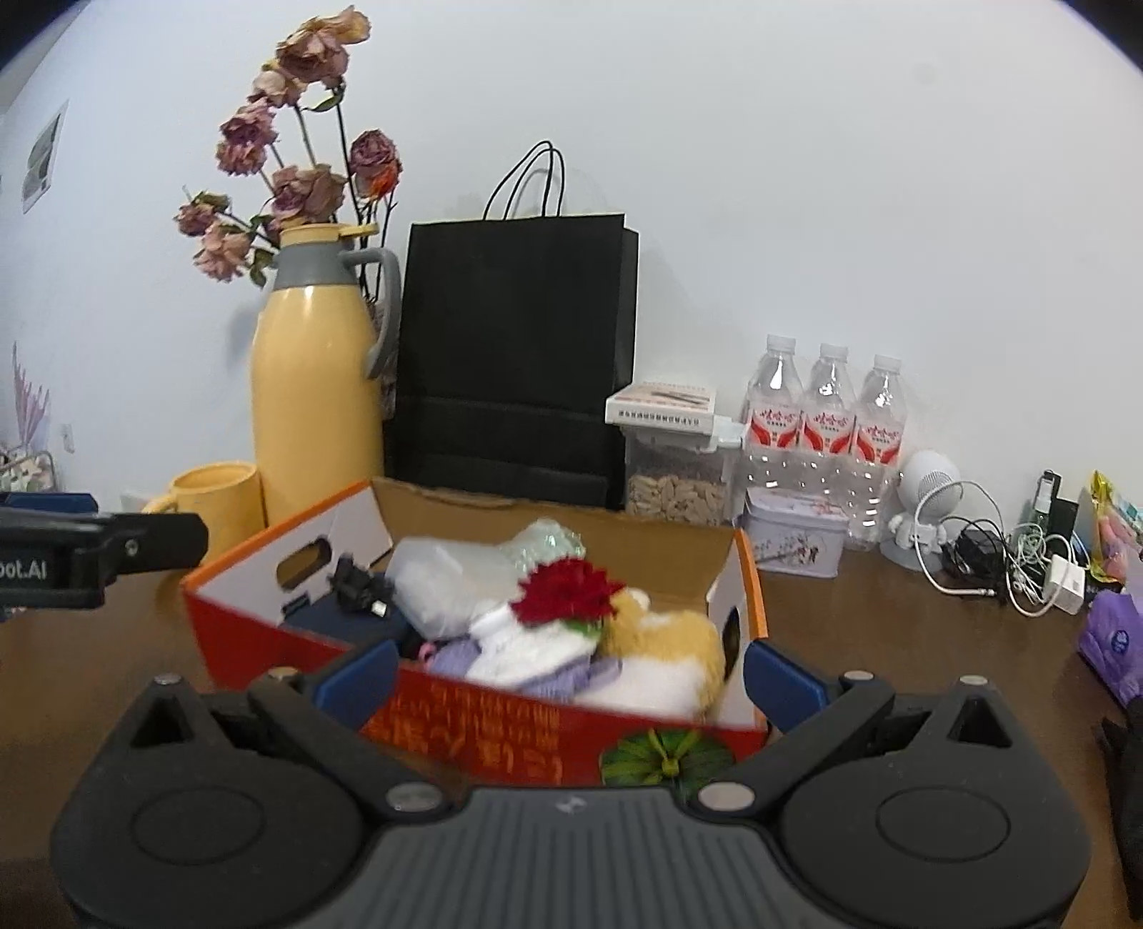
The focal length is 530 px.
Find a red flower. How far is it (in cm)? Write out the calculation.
Pixel: (565, 588)
Opposite edges: (566, 557), (568, 619)
Size in the image = sqrt((568 - 566)**2 + (619 - 557)**2) = 62 px
True size ~ 3.3 cm
Depth = focal length * true size / size in the image = 530 * 3.3 / 62 = 28.2 cm
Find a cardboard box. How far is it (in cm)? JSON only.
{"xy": [501, 737], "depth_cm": 22.5}
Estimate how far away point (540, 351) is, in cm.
52.3
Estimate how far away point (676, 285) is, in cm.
56.9
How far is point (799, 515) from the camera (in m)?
0.482
